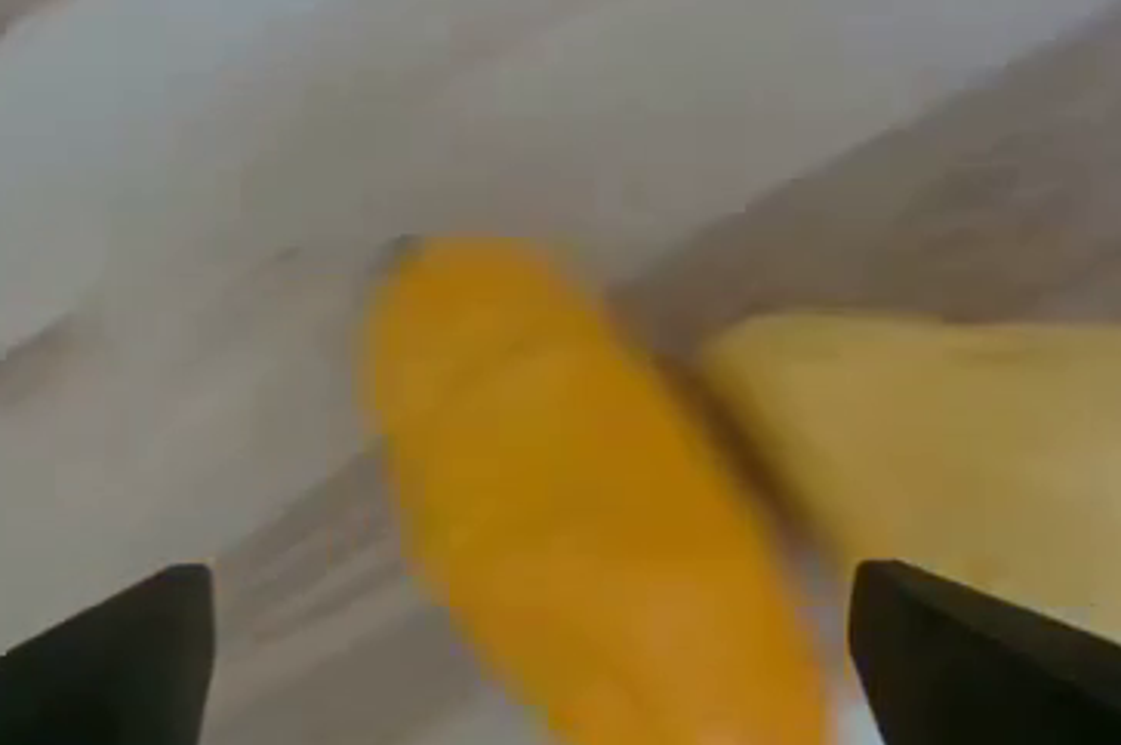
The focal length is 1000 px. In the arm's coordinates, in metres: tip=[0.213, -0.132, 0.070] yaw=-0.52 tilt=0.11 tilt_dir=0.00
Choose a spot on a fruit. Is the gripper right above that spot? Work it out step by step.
Fruit: pixel (583, 534)
Where the gripper would land: (507, 502)
Error right in the picture ~ 0.011 m
Error up in the picture ~ -0.005 m
Picture right, in the arm's axes = (cos(yaw), sin(yaw)) = (cos(-0.52), sin(-0.52)) = (0.868, -0.497)
Picture up, in the arm's axes = (-sin(yaw), cos(yaw)) = (0.497, 0.868)
Move = error right * picture right + error up * picture up = 0.011 * (0.868, -0.497) + (-0.005) * (0.497, 0.868) = (0.007, -0.010) m
Target = tip + move = (0.213, -0.132) + (0.007, -0.010) = (0.220, -0.142) m
Length of the move = sqrt(0.007**2 + (-0.010)**2) = 0.012 m
Lined up (within 0.02 m)? 0.012 < 0.02, so yes
